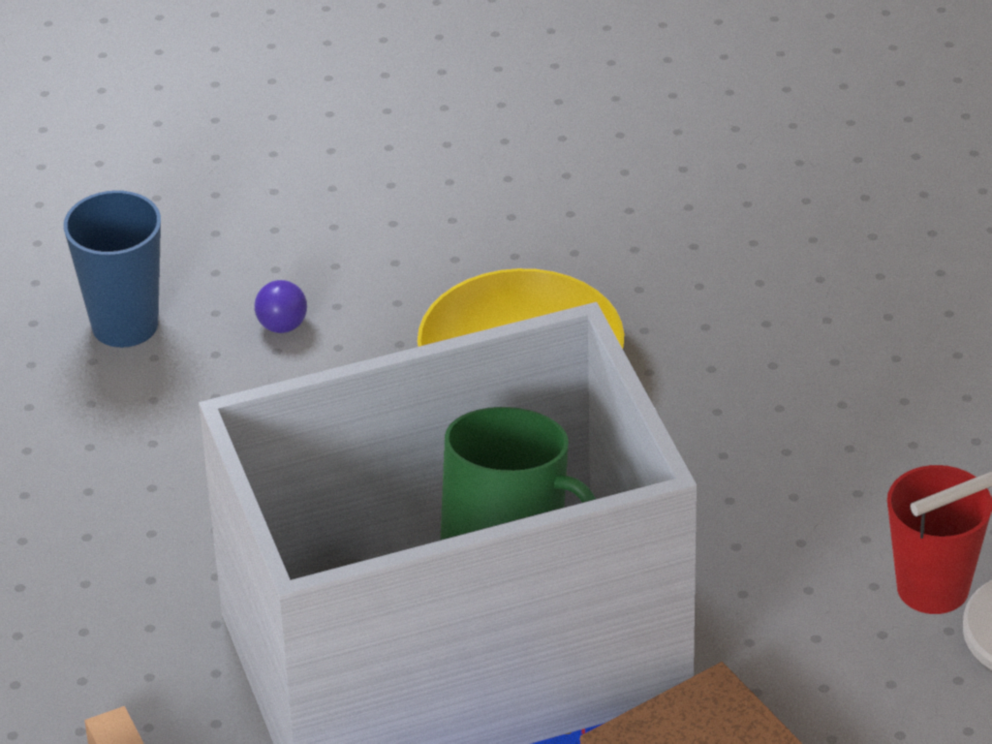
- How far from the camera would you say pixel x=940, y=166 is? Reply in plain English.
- Pixel x=940, y=166 is at a depth of 10.5 feet.
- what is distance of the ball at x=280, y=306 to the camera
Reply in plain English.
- From the lens, the ball at x=280, y=306 is about 10.0 feet away.
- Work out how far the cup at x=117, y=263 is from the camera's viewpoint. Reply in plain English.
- The cup at x=117, y=263 is at a depth of 9.8 feet.
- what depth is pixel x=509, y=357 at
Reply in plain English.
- From the lens, pixel x=509, y=357 is about 9.0 feet away.
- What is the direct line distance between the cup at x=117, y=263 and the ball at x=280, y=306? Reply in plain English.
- The segment joining the cup at x=117, y=263 and the ball at x=280, y=306 has a length of 0.5 feet.
